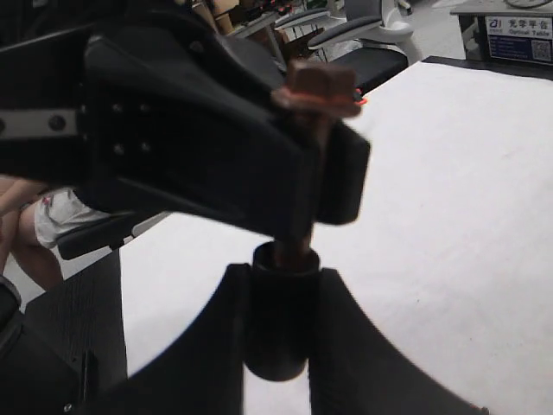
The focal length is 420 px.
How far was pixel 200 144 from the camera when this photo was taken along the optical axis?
0.334 ft

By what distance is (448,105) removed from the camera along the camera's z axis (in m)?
0.589

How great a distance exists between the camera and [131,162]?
12.0 cm

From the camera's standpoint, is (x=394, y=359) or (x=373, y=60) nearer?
(x=394, y=359)

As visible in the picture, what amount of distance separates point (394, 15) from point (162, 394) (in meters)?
1.538

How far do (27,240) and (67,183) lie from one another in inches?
72.21

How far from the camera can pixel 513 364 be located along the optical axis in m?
0.282

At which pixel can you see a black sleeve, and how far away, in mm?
(279, 325), 108 mm

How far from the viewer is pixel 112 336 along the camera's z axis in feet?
1.640

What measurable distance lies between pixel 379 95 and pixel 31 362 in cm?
59.9

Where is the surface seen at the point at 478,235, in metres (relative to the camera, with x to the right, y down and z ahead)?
(0.176, 0.042, 0.382)

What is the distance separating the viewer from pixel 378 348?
0.083 meters

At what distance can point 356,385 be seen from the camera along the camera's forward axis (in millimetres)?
75

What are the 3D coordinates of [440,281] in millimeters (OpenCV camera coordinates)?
(134, 78, 359)

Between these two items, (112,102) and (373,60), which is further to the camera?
(373,60)

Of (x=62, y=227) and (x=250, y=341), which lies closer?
(x=250, y=341)

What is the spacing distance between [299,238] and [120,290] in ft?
1.803

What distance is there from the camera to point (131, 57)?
0.107 meters
